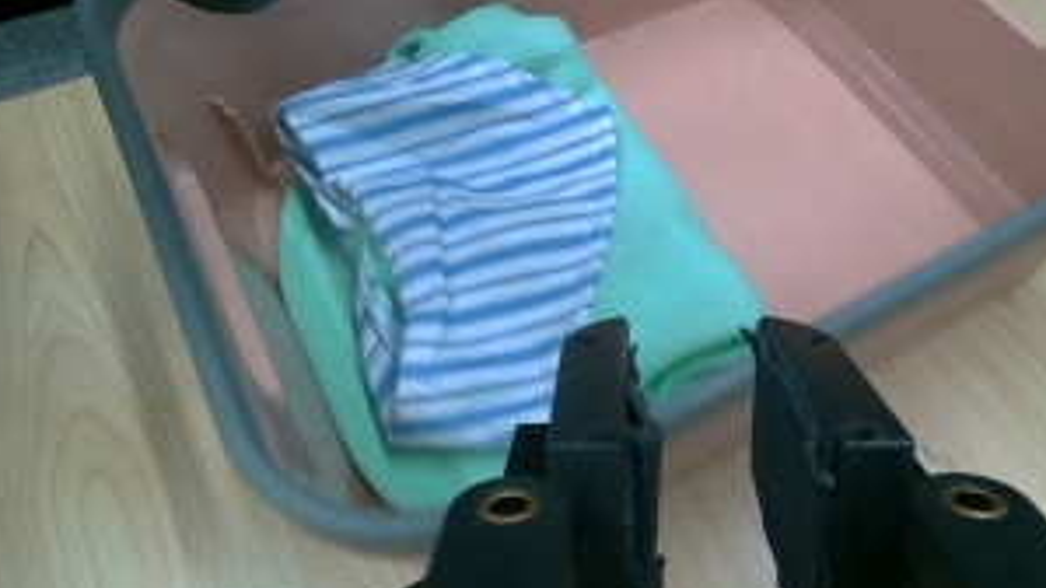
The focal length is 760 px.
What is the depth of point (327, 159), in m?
0.24
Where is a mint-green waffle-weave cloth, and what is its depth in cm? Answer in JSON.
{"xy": [673, 285], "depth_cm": 22.9}
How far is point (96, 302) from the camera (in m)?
0.25
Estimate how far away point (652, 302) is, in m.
0.23
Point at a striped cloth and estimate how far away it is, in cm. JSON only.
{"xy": [453, 155], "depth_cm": 25.1}
